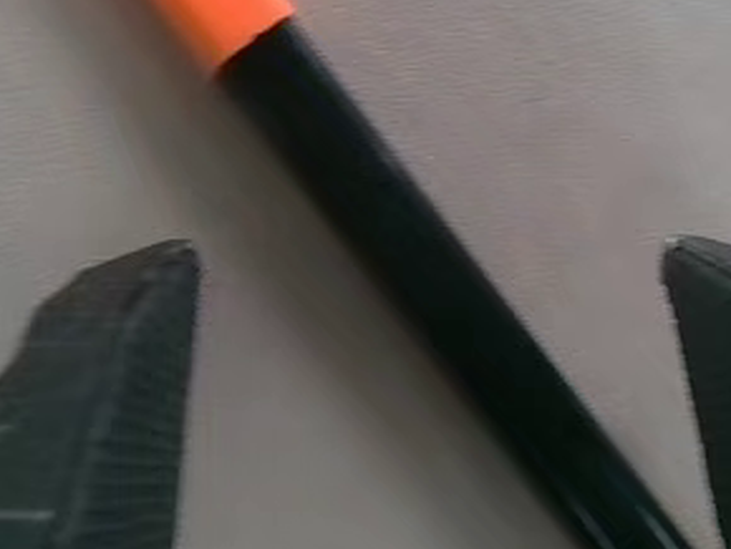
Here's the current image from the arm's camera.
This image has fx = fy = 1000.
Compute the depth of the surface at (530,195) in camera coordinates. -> 0.11 m
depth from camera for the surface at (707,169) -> 0.11 m
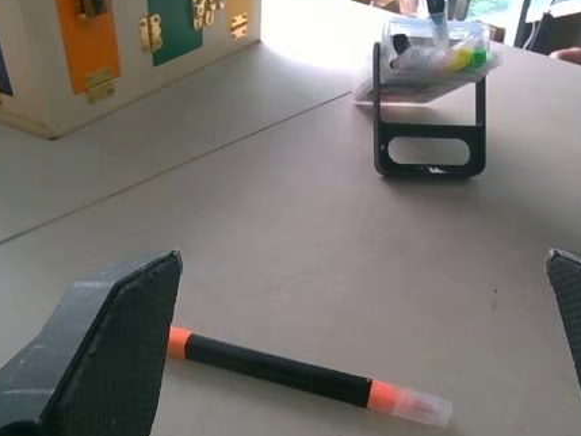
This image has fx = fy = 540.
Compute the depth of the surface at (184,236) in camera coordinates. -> 0.29 m
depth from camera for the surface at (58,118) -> 0.37 m
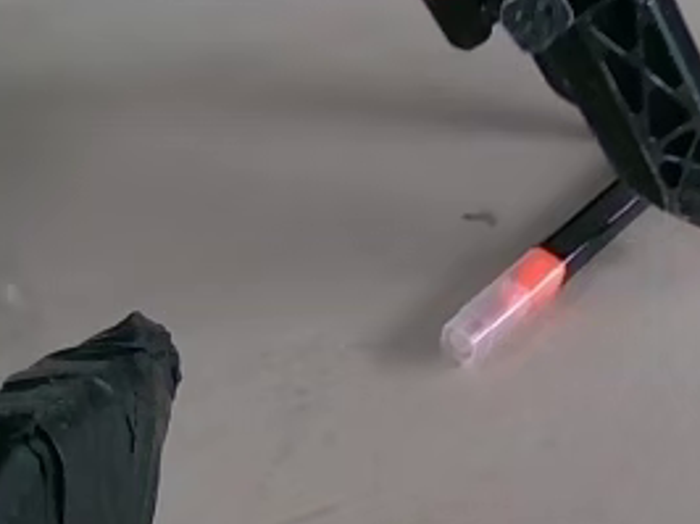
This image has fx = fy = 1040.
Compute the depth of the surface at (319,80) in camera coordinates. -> 0.28 m
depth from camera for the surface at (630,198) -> 0.25 m
